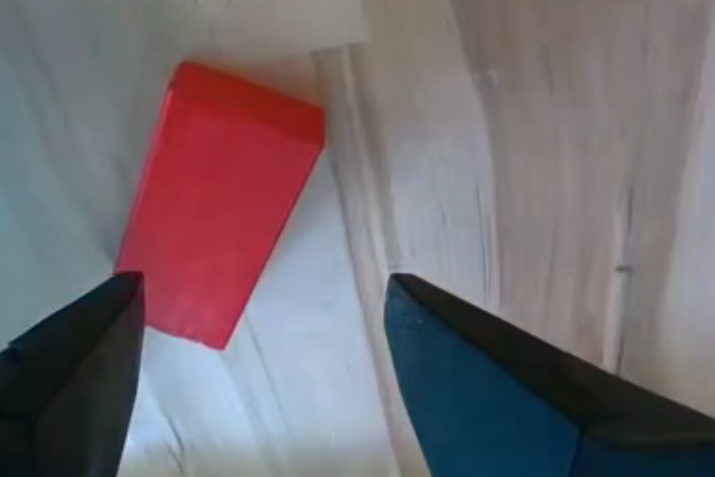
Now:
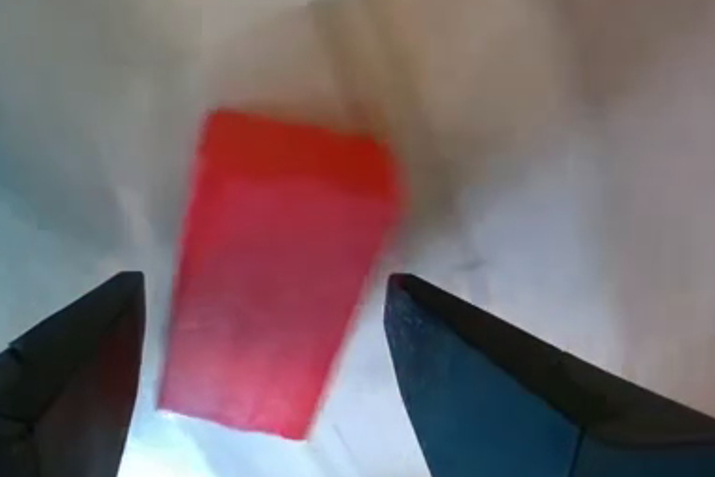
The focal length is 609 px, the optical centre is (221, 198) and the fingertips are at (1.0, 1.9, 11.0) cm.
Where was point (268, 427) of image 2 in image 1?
[196, 336]
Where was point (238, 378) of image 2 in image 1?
[174, 290]
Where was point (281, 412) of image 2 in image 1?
[208, 324]
